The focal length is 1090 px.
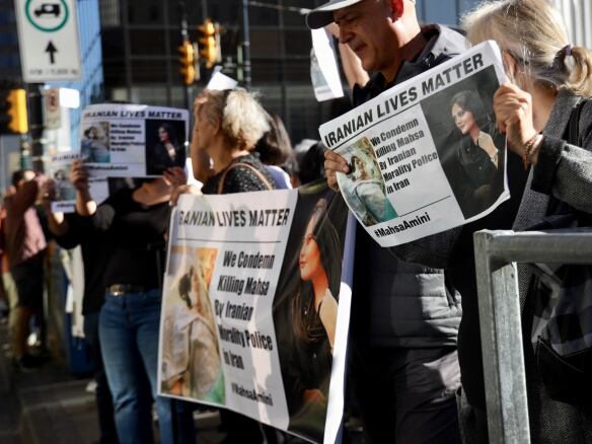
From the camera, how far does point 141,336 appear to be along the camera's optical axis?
17.7ft

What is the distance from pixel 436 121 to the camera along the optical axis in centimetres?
267

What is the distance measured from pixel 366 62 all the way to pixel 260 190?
1364mm

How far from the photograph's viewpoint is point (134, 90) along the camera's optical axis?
56845mm

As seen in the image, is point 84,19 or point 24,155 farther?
point 84,19

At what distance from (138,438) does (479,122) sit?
346 centimetres

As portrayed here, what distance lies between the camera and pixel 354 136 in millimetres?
2917

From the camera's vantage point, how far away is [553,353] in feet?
7.34

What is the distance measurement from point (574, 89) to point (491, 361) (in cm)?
95

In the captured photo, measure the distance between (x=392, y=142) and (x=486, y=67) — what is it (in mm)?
415

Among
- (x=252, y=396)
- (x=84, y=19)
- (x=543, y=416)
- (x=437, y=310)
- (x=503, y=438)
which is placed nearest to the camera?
(x=503, y=438)

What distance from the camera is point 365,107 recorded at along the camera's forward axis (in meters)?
2.84

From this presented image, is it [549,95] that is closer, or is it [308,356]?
[549,95]

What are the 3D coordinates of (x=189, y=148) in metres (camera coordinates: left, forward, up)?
(0.57, 5.77, 0.39)

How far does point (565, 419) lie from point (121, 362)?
132 inches

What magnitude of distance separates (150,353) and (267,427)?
0.83 metres

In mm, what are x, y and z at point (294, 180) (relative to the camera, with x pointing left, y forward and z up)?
(10, 7600, 286)

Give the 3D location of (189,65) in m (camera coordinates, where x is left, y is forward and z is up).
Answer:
(2.71, 27.70, 3.97)

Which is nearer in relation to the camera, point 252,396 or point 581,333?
point 581,333

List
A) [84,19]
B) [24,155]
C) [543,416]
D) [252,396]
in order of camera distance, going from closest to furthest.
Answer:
[543,416] < [252,396] < [24,155] < [84,19]

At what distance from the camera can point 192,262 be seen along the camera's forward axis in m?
4.92

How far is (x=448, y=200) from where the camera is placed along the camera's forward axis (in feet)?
8.90

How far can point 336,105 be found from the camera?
539cm
